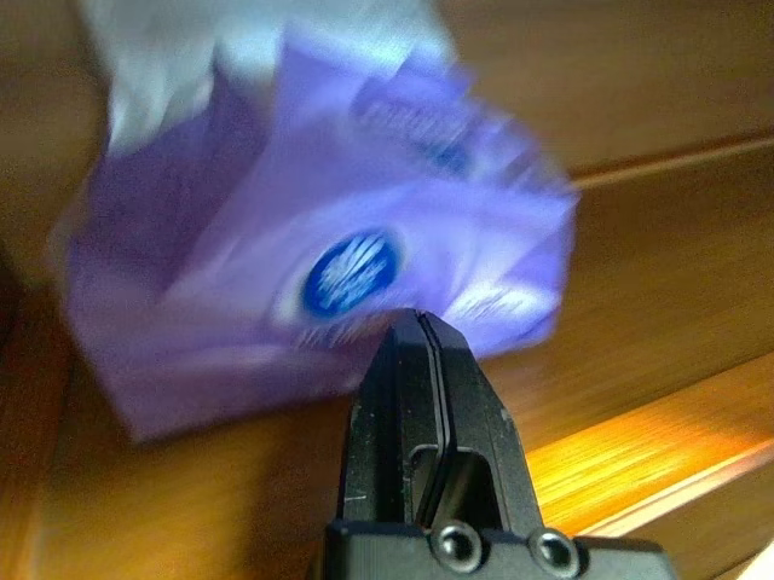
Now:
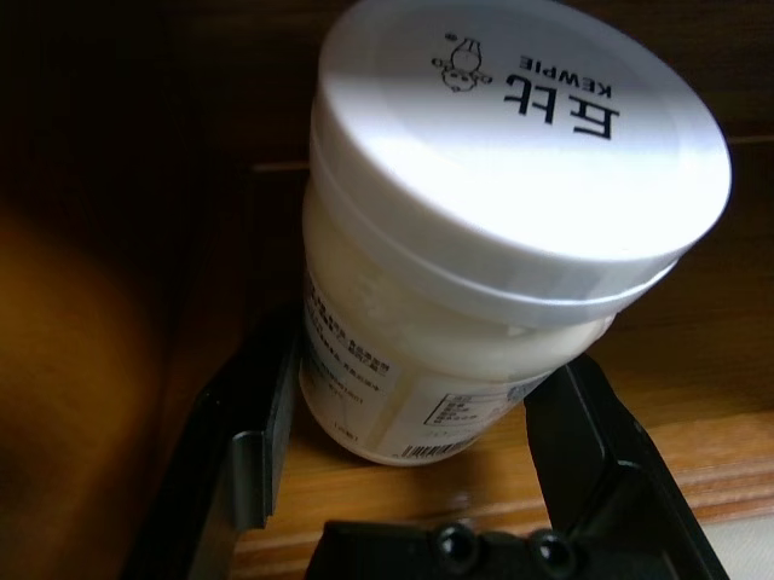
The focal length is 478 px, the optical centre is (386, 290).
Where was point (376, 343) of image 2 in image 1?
out of view
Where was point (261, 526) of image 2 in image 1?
out of view
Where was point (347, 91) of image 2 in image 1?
out of view
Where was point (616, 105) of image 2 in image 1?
out of view
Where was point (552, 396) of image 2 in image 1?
on the gripper
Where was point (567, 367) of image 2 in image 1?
on the gripper
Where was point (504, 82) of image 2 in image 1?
out of view
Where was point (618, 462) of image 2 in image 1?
on the gripper
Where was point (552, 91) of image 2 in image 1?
out of view
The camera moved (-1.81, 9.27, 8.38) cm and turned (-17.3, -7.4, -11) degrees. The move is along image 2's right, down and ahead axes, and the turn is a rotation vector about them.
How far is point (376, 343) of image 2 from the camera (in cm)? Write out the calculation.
Same point in image 1: out of view, so can't triangulate
Depth by eye ≈ 6.9 cm
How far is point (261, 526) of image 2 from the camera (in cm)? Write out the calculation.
Same point in image 1: out of view, so can't triangulate
Depth by eye ≈ 7.7 cm
